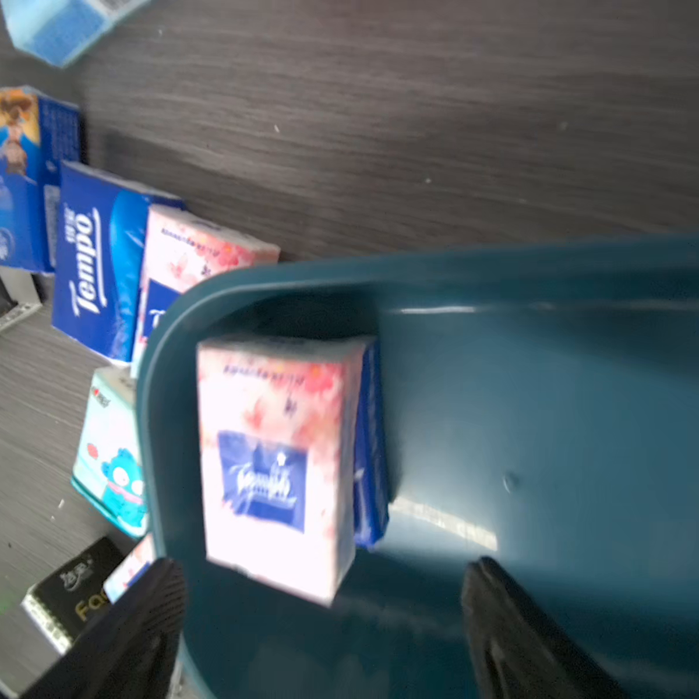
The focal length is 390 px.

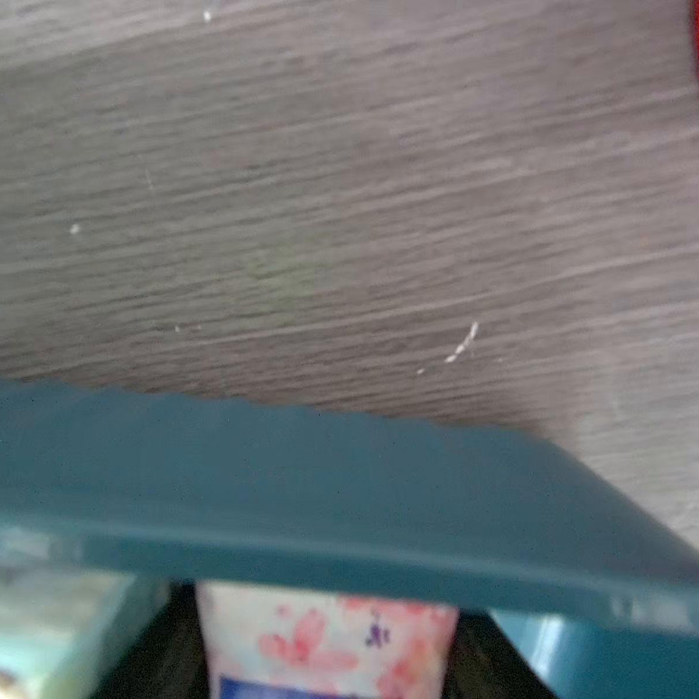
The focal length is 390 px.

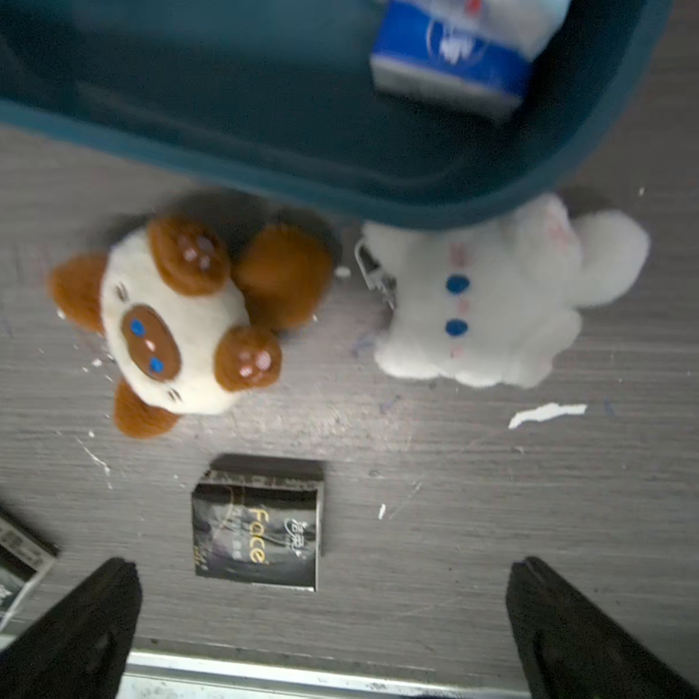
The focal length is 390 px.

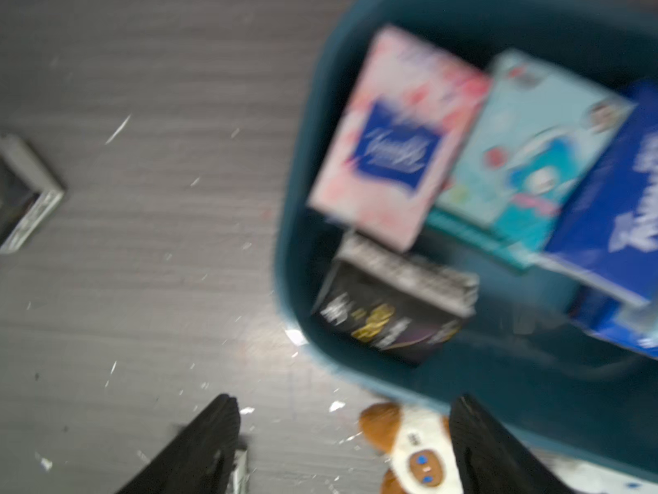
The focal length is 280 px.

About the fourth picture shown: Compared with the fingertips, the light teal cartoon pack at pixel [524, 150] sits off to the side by 6.8 centimetres to the right.
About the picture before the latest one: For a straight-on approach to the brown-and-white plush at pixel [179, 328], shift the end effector 6.2 centimetres to the left and 2.7 centimetres up.
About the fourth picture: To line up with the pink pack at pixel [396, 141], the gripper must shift right.
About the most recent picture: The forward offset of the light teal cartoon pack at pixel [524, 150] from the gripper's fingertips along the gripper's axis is 5.4 centimetres.
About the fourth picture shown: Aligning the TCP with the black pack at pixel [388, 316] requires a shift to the right.
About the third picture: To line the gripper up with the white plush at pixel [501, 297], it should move 5.3 centimetres to the right and 4.5 centimetres up.
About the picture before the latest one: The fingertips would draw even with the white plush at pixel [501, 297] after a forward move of 6.1 centimetres.
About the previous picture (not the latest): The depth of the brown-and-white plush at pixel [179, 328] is 15.2 centimetres.
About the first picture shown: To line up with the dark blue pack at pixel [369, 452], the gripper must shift right.
